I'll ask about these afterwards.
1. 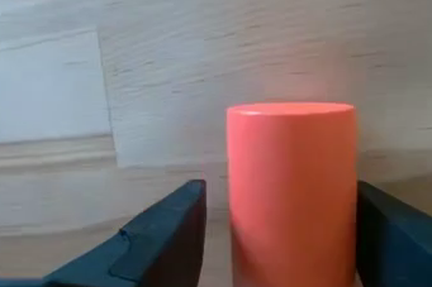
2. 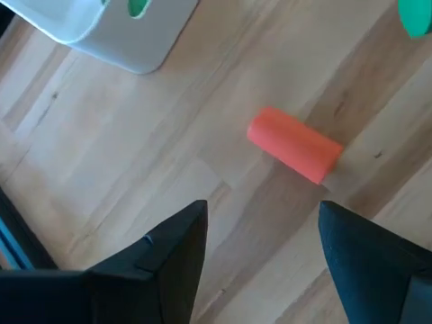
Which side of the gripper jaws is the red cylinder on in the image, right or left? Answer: Right
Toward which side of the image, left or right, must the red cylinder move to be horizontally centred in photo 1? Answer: Left
